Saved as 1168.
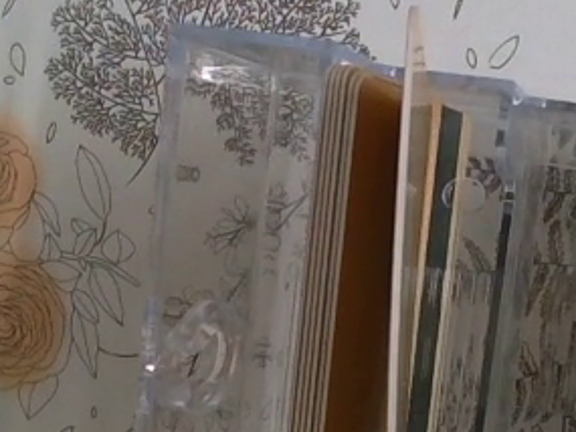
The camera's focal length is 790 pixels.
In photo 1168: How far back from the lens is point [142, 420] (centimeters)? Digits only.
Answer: 22.4
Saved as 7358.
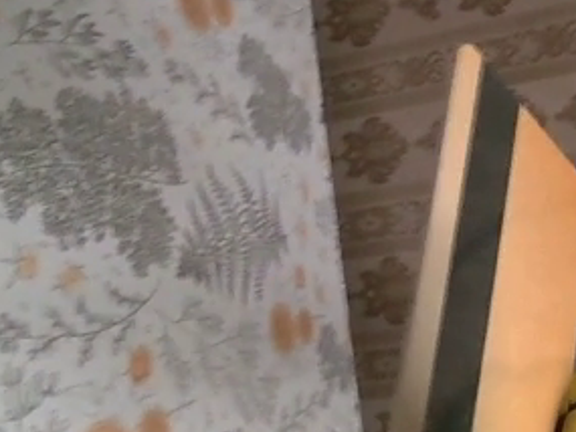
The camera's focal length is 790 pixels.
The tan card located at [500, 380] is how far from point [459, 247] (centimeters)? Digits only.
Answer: 2.2
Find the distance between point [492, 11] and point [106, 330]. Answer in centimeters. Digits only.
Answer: 51.0
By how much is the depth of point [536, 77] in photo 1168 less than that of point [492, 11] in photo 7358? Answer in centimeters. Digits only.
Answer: 55.4
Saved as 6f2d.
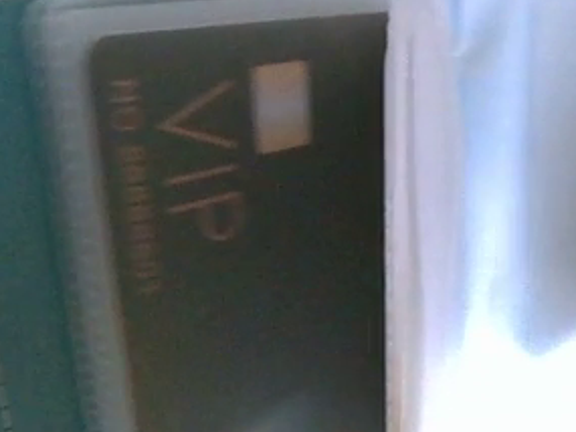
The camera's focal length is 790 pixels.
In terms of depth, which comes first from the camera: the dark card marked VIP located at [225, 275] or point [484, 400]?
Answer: dark card marked VIP located at [225, 275]
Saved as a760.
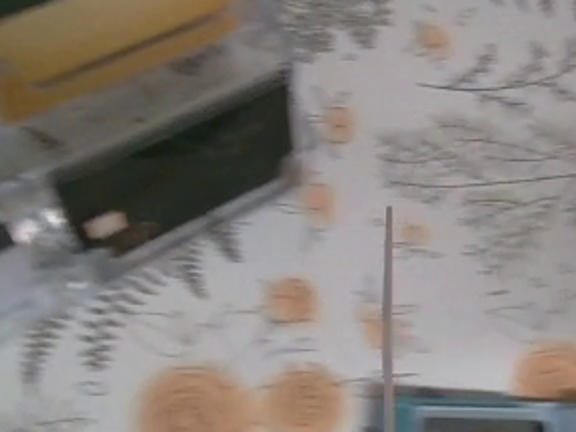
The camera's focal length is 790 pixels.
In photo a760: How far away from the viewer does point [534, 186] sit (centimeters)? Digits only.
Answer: 33.7
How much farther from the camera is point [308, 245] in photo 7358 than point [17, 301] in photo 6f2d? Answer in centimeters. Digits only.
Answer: 56.0
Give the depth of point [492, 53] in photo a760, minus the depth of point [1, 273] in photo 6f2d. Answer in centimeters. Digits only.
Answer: 26.0
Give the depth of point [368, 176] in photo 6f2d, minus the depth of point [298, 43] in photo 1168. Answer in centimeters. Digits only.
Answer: -9.5
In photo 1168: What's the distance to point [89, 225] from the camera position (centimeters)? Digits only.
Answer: 22.6
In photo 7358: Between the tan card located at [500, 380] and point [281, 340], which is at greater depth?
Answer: point [281, 340]
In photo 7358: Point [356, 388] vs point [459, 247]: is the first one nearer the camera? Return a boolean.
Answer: False
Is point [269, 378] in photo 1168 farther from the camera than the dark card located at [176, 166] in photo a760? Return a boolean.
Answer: False
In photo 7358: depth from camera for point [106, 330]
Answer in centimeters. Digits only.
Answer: 41.0
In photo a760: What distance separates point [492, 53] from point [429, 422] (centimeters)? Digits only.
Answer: 17.0
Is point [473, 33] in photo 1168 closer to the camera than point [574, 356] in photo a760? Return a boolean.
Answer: True
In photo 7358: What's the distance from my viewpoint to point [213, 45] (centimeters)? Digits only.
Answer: 56.5
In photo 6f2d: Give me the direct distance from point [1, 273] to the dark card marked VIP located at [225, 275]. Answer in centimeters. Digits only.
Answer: 2.7
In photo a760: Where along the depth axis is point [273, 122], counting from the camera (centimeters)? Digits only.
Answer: 28.4
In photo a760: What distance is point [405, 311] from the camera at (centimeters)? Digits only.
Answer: 31.0
